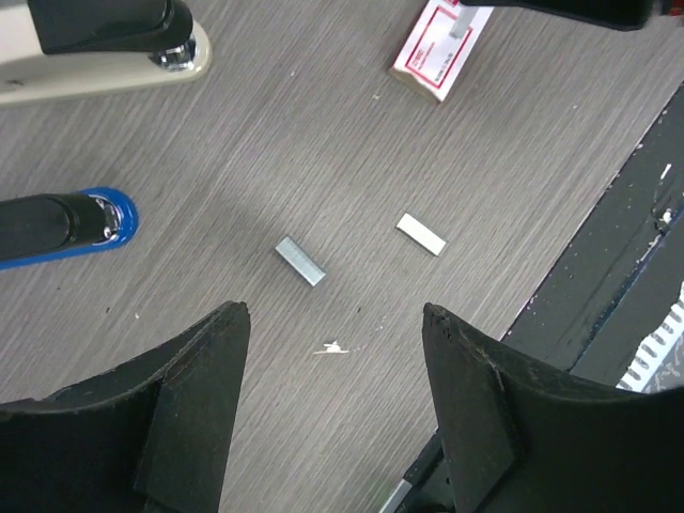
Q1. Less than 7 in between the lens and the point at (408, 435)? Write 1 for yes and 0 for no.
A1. 0

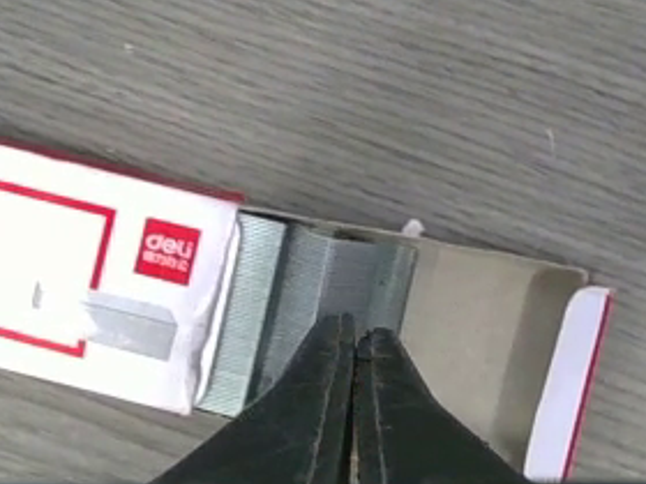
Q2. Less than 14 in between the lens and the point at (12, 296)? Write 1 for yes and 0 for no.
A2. 1

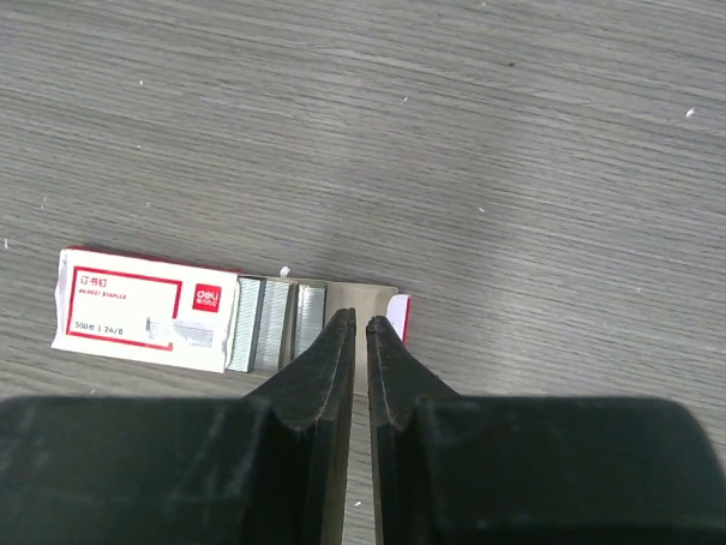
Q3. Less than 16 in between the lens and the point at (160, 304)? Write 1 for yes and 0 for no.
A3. 1

